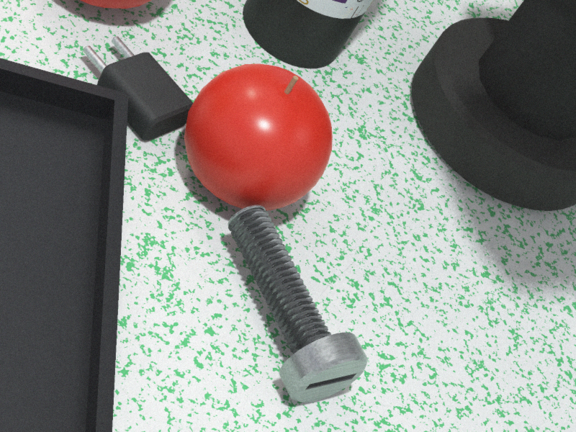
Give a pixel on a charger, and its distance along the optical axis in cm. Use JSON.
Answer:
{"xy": [145, 90], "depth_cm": 65.2}

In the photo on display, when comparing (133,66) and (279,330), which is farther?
(133,66)

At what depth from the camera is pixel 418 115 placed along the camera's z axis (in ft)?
2.461

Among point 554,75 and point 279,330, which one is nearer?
point 279,330

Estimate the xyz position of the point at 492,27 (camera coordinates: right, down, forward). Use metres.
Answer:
(0.119, -0.110, 0.781)

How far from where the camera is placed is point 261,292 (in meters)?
0.610

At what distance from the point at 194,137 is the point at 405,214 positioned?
0.137 metres

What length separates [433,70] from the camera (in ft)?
2.437

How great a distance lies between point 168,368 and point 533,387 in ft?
0.639

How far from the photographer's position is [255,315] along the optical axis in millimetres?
617

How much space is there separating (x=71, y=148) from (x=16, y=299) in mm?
94

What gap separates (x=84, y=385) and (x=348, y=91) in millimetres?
267

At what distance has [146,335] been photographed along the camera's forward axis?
584mm

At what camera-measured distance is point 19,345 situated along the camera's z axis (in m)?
0.549

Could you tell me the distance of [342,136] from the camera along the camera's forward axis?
720 millimetres

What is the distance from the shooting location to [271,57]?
2.414 ft

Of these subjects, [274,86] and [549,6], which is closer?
[274,86]

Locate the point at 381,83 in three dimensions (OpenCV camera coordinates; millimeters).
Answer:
(53, -75, 763)
